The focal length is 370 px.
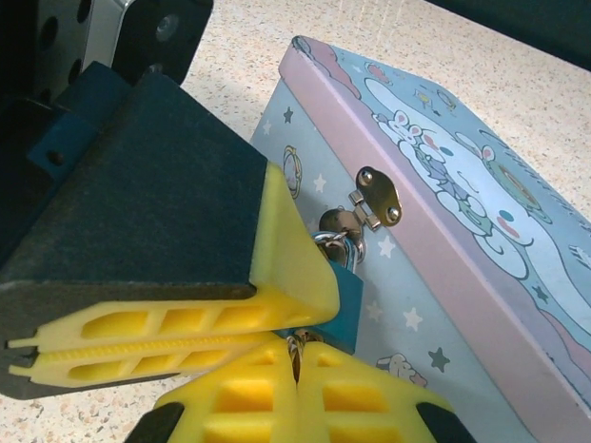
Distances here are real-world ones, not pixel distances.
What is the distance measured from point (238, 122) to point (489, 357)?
0.817 feet

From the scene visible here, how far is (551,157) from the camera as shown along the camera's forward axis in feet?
1.04

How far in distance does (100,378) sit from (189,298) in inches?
1.53

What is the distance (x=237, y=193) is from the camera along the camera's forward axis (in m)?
0.08

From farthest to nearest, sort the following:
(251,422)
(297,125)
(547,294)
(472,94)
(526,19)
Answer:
(526,19)
(472,94)
(297,125)
(547,294)
(251,422)

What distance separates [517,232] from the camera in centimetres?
12.9

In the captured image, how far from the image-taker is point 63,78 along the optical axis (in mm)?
82

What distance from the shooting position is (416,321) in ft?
0.37

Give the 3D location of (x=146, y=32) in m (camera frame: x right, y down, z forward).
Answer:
(-0.045, -0.057, 0.112)

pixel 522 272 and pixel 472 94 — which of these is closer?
pixel 522 272

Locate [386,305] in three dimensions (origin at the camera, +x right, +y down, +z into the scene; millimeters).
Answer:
(30, 28, 121)

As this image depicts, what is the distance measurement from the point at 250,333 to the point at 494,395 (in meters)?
0.07

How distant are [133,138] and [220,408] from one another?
0.05 m

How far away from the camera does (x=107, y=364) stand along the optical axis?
0.08 m

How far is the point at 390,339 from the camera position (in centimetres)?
12.0

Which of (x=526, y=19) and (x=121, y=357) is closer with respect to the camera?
(x=121, y=357)

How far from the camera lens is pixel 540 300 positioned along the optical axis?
0.344ft
